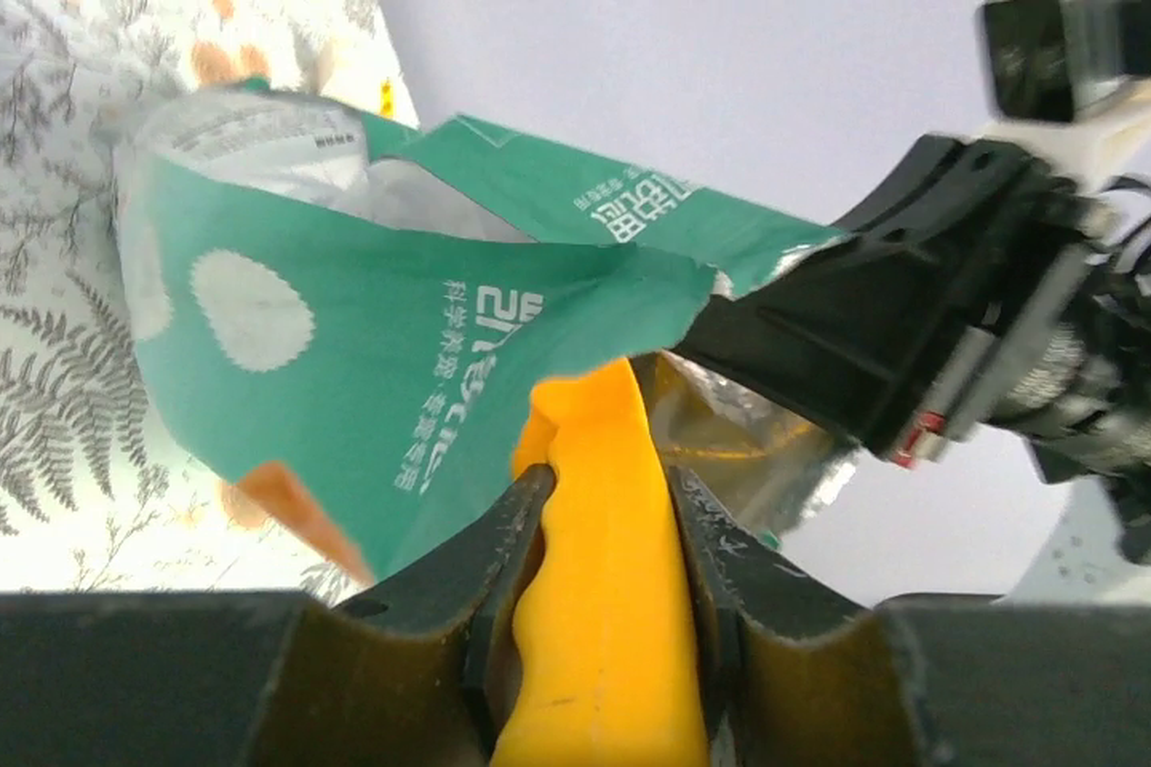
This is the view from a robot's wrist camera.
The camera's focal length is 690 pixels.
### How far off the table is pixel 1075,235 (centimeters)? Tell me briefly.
Its height is 41.5 centimeters.

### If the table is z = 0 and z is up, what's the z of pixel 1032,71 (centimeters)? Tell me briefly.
It's 41.8 centimeters up.

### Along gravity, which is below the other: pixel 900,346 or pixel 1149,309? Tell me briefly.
It's pixel 900,346.

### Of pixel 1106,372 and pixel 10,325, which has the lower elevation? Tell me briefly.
Pixel 10,325 is lower.

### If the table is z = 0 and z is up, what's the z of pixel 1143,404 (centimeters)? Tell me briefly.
It's 44.5 centimeters up.

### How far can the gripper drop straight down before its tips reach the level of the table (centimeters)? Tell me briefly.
The tips are 28.9 centimeters up.

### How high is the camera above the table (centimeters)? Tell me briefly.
It's 33.5 centimeters up.

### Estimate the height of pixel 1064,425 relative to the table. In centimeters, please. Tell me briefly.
Its height is 41.8 centimeters.

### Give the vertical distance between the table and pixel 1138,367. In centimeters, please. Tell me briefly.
Its height is 44.4 centimeters.

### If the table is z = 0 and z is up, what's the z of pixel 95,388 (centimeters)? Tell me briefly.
It's 0.0 centimeters up.

